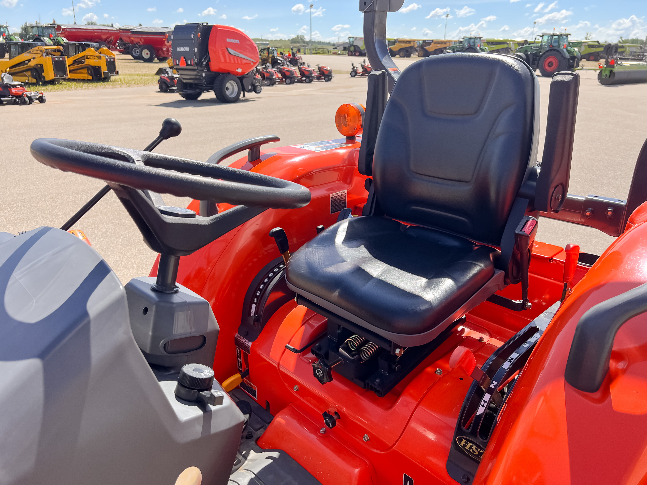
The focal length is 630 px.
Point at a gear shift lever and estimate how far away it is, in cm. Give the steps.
Pixel: (164, 134)
Edges: (61, 229), (178, 121)
Span in the image = sqrt((178 - 61)^2 + (229 - 121)^2) = 159 px
True span: about 34.3 cm
Depth = focal length * true span / span in the image = 630 * 34.3 / 159 = 135.9 cm
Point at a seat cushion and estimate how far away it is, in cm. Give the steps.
Pixel: (392, 272)
Edges: (289, 264), (489, 278)
Span in the image = sqrt((489 - 289)^2 + (278 - 264)^2) = 200 px
True span: about 43.0 cm
Depth = focal length * true span / span in the image = 630 * 43.0 / 200 = 135.4 cm
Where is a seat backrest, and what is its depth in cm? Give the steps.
Pixel: (457, 143)
Edges: (426, 225), (492, 54)
Span in the image = sqrt((492 - 426)^2 + (225 - 54)^2) = 183 px
True span: about 44.2 cm
Depth = focal length * true span / span in the image = 630 * 44.2 / 183 = 152.2 cm
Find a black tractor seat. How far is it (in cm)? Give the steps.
Pixel: (434, 193)
Edges: (364, 335), (509, 58)
Span in the image = sqrt((509 - 364)^2 + (335 - 58)^2) = 313 px
True span: about 72.5 cm
Depth = focal length * true span / span in the image = 630 * 72.5 / 313 = 145.9 cm
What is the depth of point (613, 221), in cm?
157.3
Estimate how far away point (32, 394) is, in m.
0.836
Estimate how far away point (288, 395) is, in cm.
143.8
